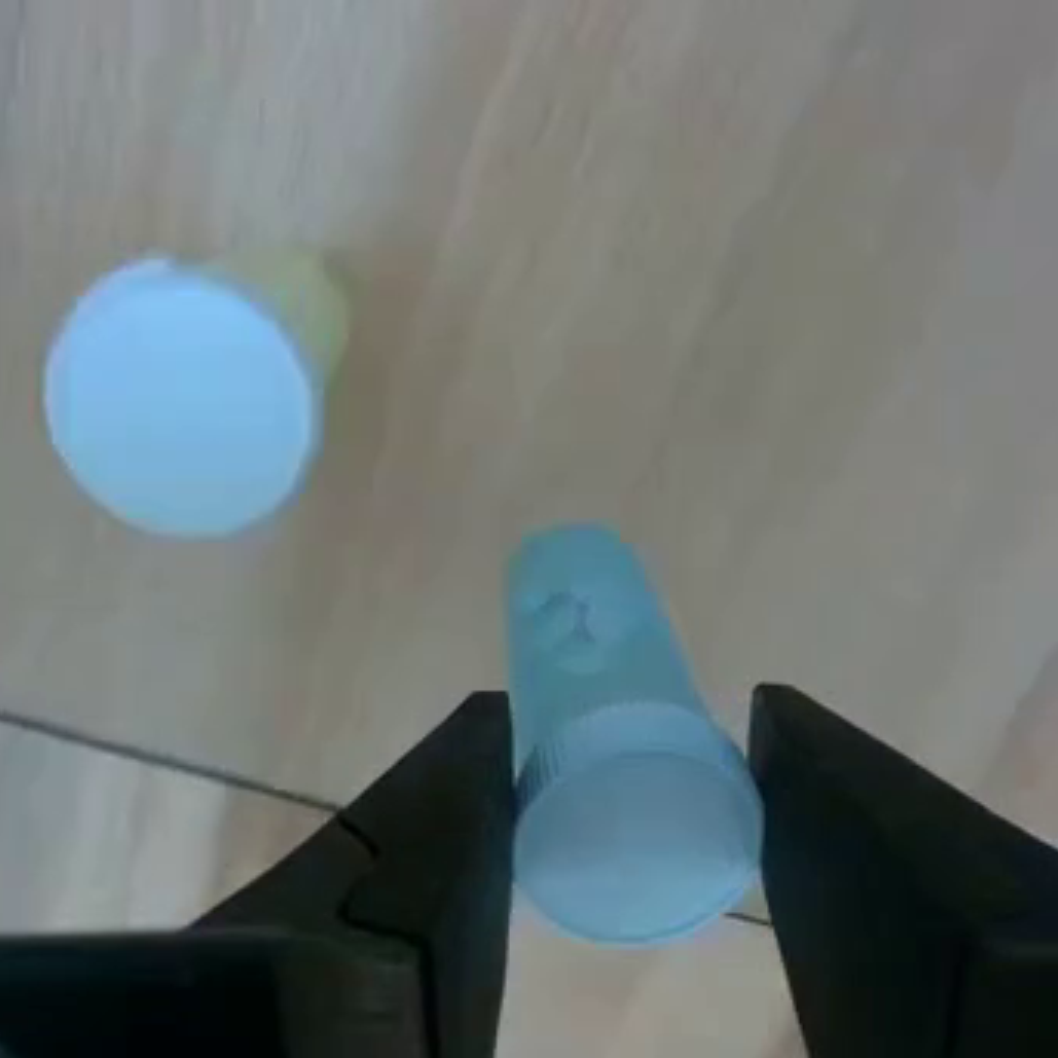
For my lab report, what is the width of the white cap seen at <183, 402>?

26 millimeters

Quick one: depth of the white cap seen at <183, 402>?

97 millimeters

